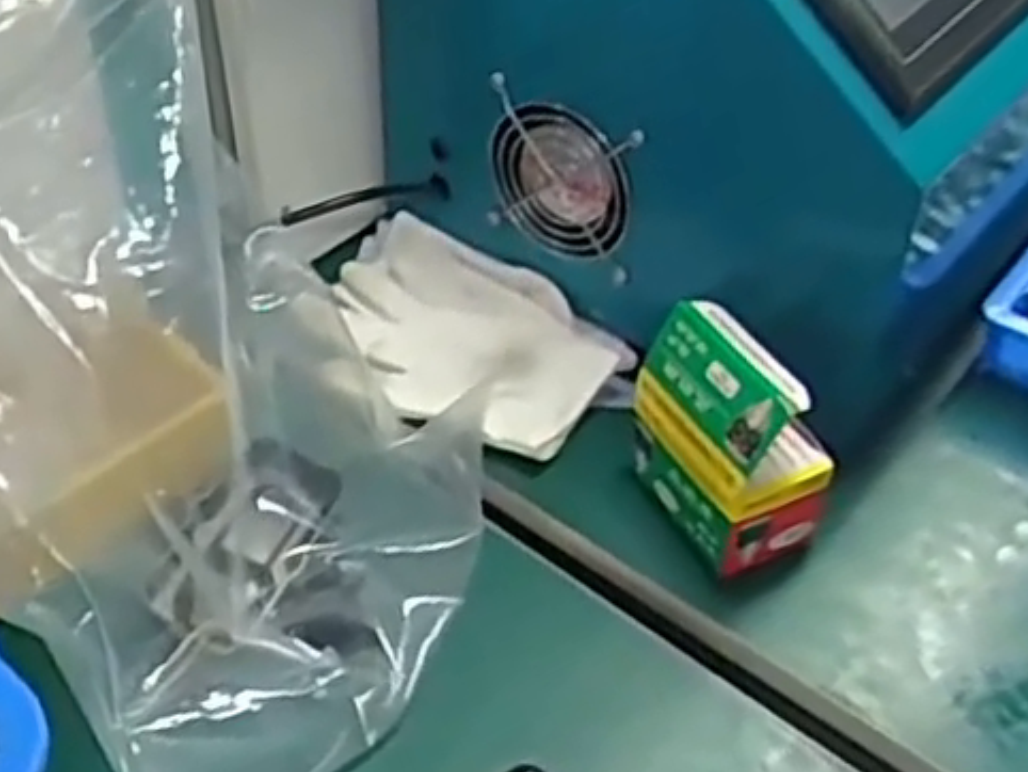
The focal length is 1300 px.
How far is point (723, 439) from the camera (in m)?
0.55
